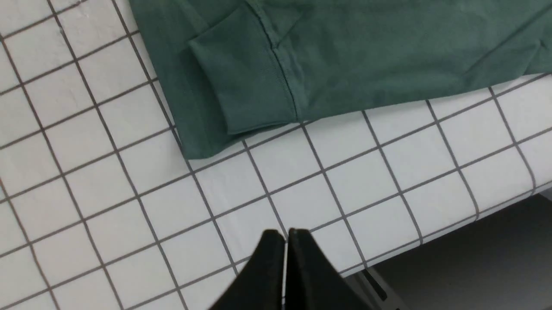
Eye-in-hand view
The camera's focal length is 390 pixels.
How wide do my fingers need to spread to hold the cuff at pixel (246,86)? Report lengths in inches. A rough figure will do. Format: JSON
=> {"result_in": 2}
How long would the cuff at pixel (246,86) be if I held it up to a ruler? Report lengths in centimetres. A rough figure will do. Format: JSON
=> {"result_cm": 9}
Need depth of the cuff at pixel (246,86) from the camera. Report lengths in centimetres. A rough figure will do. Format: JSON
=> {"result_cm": 30}
